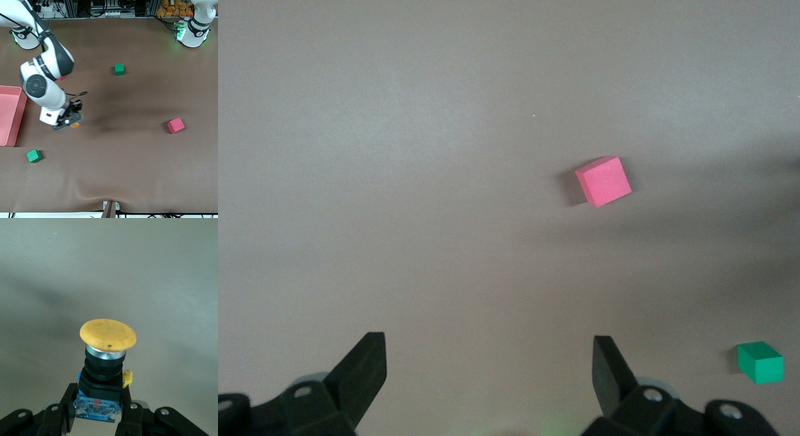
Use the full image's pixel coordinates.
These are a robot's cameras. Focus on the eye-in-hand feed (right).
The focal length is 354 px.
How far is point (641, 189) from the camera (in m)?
0.599
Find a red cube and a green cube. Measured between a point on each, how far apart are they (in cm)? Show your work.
Red cube: at (602, 180), depth ≈ 53.7 cm
Green cube: at (761, 362), depth ≈ 61.6 cm
Offset in the image plane ≈ 43.5 cm
Depth offset = 61.6 - 53.7 = 7.9 cm
Distance = √(offset in the image plane² + depth offset²) = √(43.5² + 7.9²) = 44.2 cm
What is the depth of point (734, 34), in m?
0.548
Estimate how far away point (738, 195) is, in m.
0.603
